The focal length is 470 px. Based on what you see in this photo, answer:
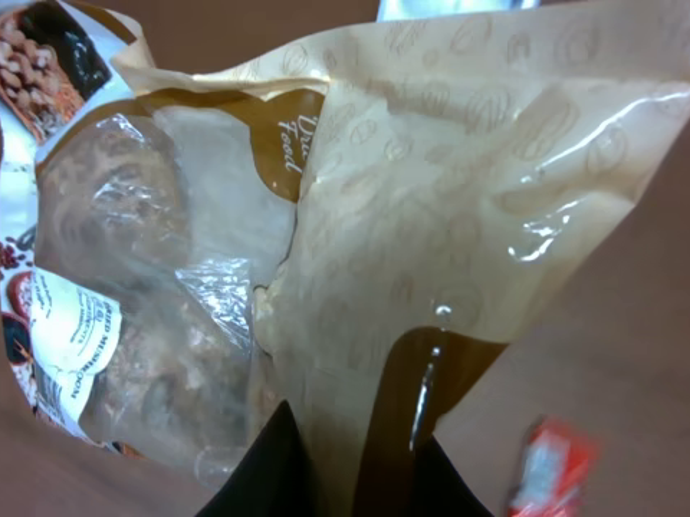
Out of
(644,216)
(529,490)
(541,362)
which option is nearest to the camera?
(529,490)

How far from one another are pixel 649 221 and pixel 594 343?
0.090 m

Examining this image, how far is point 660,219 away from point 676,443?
134 mm

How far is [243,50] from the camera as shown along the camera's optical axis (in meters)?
0.335

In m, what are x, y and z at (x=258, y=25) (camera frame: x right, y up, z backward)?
(-0.064, 0.172, -0.342)

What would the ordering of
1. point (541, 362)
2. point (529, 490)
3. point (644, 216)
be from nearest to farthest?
point (529, 490) → point (541, 362) → point (644, 216)

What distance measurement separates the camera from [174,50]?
33.6 cm

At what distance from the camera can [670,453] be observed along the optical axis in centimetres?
24.9

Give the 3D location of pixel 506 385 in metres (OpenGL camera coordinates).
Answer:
(0.092, -0.072, -0.262)

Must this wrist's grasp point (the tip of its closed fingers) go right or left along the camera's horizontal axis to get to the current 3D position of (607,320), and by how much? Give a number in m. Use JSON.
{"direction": "right", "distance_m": 0.154}

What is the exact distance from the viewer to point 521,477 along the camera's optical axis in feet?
0.811

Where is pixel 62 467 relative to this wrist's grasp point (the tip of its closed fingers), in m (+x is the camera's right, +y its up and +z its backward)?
(-0.153, -0.078, -0.157)

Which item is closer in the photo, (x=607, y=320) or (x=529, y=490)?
(x=529, y=490)

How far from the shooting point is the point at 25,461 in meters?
0.253

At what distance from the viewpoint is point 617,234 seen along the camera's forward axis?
0.288 metres

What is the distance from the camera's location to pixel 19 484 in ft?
0.818

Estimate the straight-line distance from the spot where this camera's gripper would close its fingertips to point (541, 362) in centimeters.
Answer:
20.5

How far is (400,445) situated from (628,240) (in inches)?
10.85

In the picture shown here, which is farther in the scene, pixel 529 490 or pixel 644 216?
pixel 644 216

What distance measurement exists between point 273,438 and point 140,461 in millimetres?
217

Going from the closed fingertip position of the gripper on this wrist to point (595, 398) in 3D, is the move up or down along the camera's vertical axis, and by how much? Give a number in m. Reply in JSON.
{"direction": "down", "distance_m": 0.045}

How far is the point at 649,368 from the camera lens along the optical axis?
0.263 metres

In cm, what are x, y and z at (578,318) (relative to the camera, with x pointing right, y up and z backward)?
(13.8, -3.5, -27.3)

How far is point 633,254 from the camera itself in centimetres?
28.4

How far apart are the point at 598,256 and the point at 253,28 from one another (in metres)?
0.286

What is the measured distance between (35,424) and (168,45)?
262 mm
